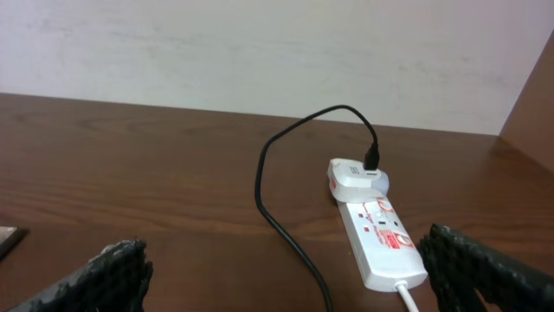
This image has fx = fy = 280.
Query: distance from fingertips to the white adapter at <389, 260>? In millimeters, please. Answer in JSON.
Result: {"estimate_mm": 224}
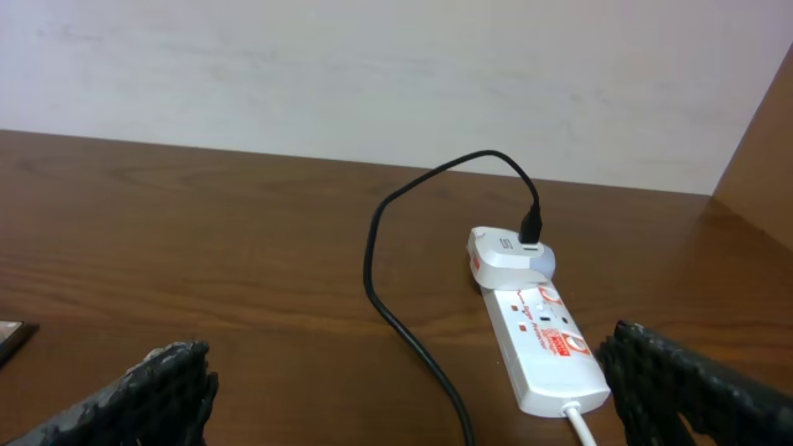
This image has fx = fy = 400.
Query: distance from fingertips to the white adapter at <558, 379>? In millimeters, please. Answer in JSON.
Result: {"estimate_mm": 221}
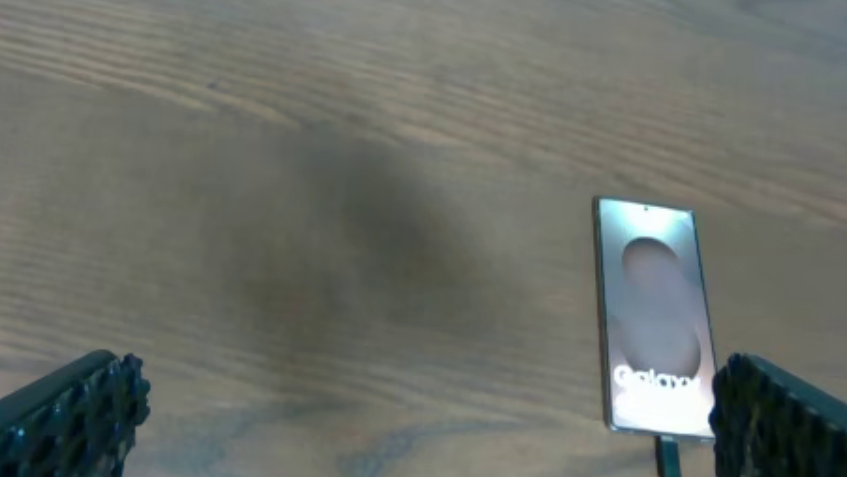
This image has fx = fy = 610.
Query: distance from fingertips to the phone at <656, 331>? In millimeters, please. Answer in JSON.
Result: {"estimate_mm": 351}
